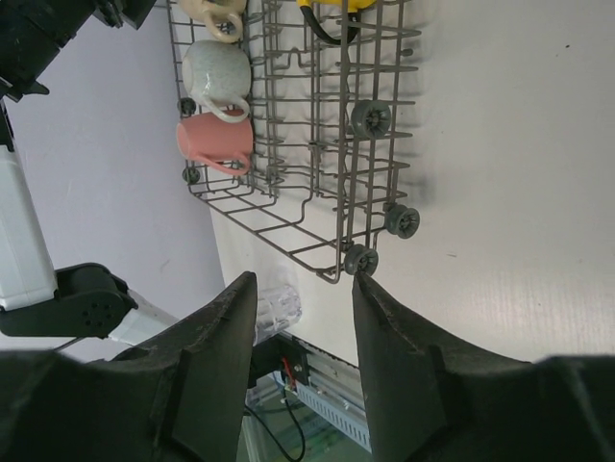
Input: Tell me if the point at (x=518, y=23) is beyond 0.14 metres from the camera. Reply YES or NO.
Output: YES
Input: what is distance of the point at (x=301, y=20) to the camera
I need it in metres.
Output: Around 0.465 metres
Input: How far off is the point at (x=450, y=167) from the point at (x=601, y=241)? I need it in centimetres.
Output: Around 12.8 centimetres
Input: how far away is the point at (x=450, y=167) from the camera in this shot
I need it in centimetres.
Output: Around 33.8 centimetres
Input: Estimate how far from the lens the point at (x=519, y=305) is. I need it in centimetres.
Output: Around 31.2 centimetres
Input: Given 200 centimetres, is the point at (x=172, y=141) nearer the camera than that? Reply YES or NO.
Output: YES
